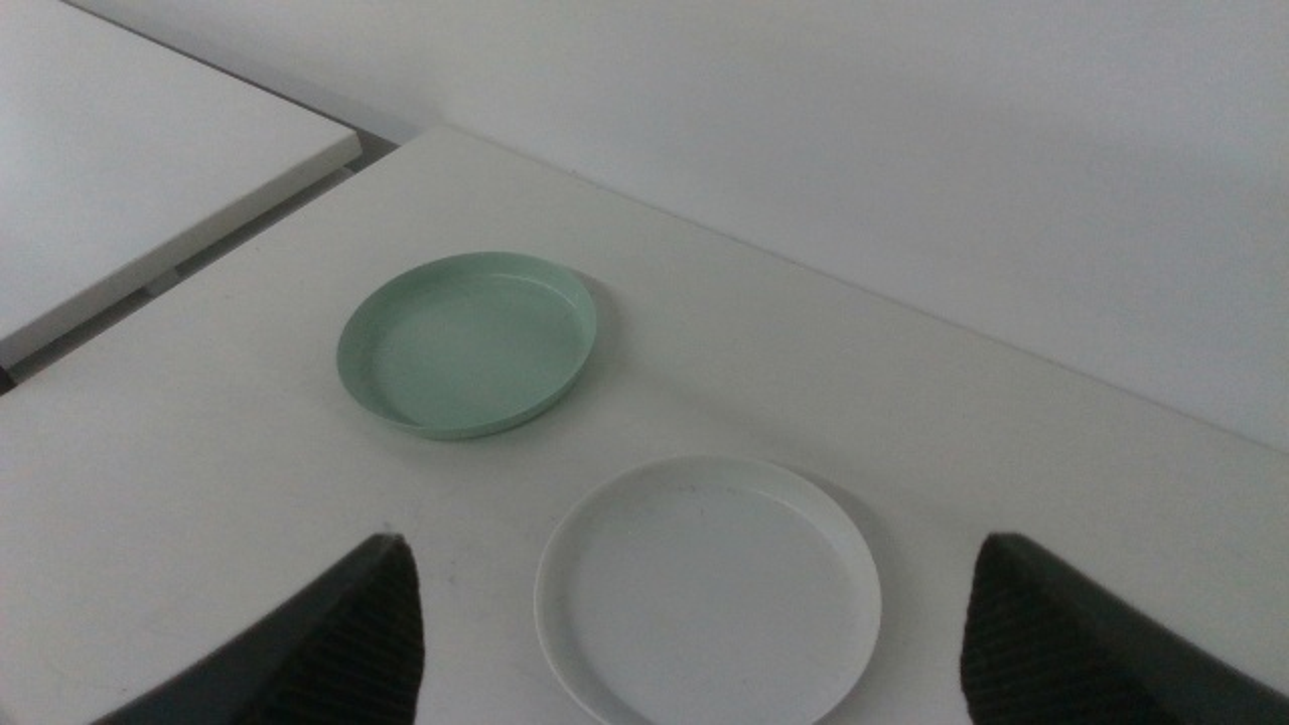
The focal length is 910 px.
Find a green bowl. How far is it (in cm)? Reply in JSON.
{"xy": [468, 343], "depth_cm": 66.4}
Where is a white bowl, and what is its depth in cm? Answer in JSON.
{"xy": [709, 595], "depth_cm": 51.8}
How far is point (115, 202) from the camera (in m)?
0.808
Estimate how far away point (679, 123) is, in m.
0.712
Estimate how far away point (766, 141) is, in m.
0.668
